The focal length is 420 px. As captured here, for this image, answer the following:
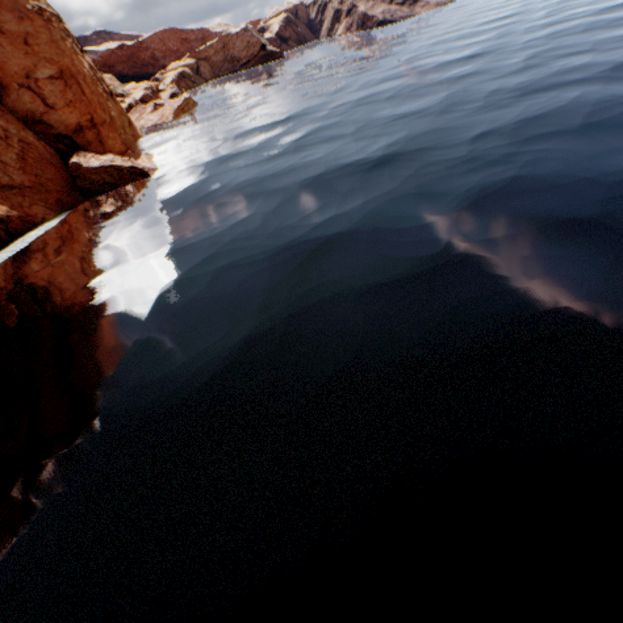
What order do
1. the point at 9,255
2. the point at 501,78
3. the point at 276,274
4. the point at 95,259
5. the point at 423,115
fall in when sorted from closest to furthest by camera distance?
the point at 276,274 < the point at 95,259 < the point at 9,255 < the point at 423,115 < the point at 501,78

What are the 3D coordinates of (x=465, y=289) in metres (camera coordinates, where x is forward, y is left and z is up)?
(11.85, -4.39, 0.59)

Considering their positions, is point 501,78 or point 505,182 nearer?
point 505,182

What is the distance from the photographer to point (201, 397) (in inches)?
432

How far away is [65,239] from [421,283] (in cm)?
2264

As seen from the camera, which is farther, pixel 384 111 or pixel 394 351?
pixel 384 111

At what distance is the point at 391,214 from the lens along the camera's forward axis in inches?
680

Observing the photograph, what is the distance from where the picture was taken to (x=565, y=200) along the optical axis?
1460 cm

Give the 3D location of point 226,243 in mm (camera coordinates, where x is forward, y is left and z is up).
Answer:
(19141, 3746, 2937)

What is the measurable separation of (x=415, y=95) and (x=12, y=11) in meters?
33.7

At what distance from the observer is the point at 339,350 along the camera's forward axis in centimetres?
1109

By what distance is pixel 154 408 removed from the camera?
11113 millimetres

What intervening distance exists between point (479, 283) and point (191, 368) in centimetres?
862

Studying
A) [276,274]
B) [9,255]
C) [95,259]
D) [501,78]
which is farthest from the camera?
[501,78]

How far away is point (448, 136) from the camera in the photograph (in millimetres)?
23818

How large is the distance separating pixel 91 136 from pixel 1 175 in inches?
502

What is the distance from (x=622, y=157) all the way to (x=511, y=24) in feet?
165

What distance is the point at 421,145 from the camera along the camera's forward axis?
932 inches

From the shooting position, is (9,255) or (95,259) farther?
(9,255)

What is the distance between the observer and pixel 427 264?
44.1 feet

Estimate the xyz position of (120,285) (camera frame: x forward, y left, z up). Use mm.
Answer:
(18353, 8095, 1020)

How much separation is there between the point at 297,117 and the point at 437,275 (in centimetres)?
3135

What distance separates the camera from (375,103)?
119 ft
